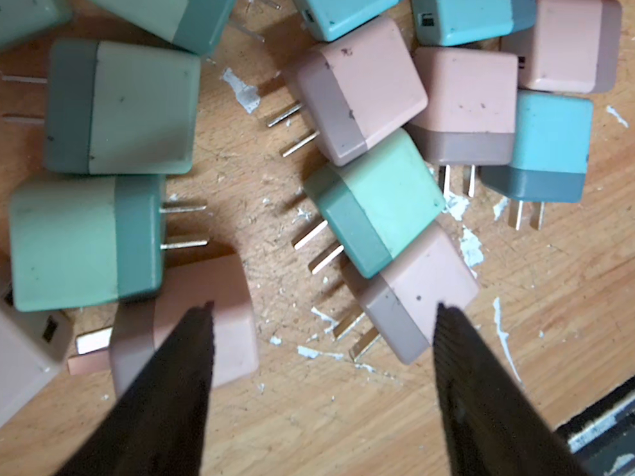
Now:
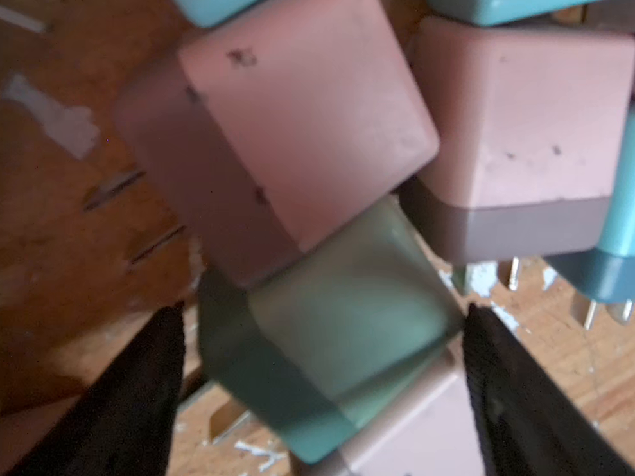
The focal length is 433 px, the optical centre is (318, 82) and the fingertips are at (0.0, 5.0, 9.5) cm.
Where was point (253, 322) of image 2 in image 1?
[343, 183]
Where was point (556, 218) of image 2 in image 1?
[486, 142]
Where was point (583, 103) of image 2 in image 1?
[494, 83]
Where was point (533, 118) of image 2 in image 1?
[470, 88]
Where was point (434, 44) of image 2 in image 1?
[422, 57]
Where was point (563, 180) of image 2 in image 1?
[488, 122]
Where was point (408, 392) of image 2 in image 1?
[418, 239]
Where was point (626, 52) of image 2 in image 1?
[511, 60]
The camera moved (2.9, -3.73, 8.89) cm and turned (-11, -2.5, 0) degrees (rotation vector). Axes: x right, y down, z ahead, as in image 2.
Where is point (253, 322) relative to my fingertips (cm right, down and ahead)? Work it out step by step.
Same point in image 1: (343, 183)
Lens distortion: small
With the camera's turn undone = (343, 183) rotated by (11, 2.5, 0) degrees = (361, 98)
Parallax in y = 98 - 322 = -224 px
Pixels from centre = 98 - 82 = 16 px
Depth = (focal length × move down - pixels from centre × move ahead) / parallax = (433 × (-3.73) - 16 × 8.89) / (-224) = (-1615.09 - 142.24) / (-224) = -1757.33 / (-224) = 7.8 cm
Right of the camera ≈ -1.2 cm
Down from the camera ≈ 4.1 cm
Offset = (right, down, depth) - fingertips = (-1.2, 4.1, 7.8) - (0.0, 5.0, 9.5) = (-1.2, -0.9, -1.7) cm
Between the fingers? maybe
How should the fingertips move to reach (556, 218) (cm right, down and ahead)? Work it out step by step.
Same point in image 1: (486, 142)
Lens distortion: small
With the camera's turn undone = (486, 142) rotated by (11, 2.5, 0) degrees = (507, 59)
Parallax in y = 59 - 218 = -159 px
Pixels from centre = 59 - 82 = -23 px
Depth = (focal length × move down - pixels from centre × move ahead) / parallax = (433 × (-3.73) - (-23) × 8.89) / (-159) = (-1615.09 - (-204.47)) / (-159) = -1410.62 / (-159) = 8.9 cm
Right of the camera ≈ 4.9 cm
Down from the camera ≈ 2.6 cm
Offset = (right, down, depth) - fingertips = (4.9, 2.6, 8.9) - (0.0, 5.0, 9.5) = (4.9, -2.4, -0.6) cm
Between the fingers? no
